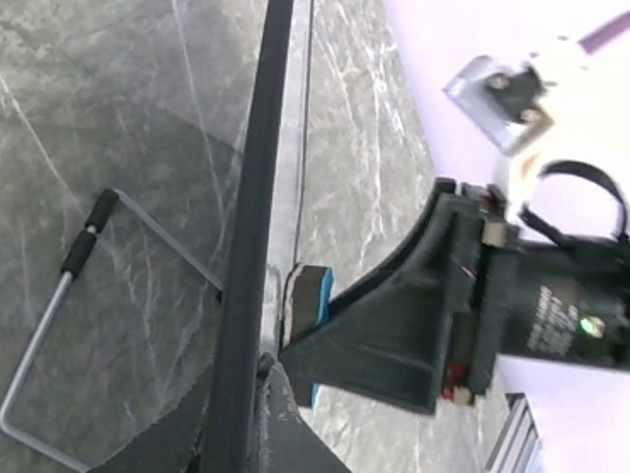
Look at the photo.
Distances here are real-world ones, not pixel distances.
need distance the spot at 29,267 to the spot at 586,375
My estimate is 75.5 cm.
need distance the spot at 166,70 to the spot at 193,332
My estimate is 17.7 cm.
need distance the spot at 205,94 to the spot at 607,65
My estimate is 47.7 cm.
